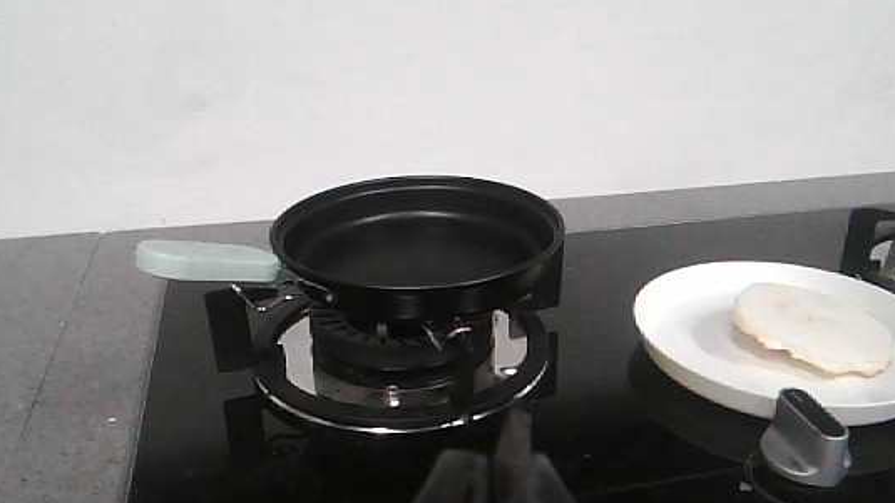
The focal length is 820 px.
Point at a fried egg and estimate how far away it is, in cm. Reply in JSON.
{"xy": [810, 330], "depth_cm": 50.2}
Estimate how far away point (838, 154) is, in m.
0.867
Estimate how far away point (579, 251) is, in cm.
66.9
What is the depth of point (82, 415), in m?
0.452
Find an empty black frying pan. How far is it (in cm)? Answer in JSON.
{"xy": [419, 246], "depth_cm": 50.7}
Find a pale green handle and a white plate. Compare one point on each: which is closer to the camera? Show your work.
Pale green handle: at (199, 259), depth ≈ 37.8 cm
White plate: at (686, 320), depth ≈ 54.3 cm
Depths: 37.8 < 54.3
Closer: pale green handle
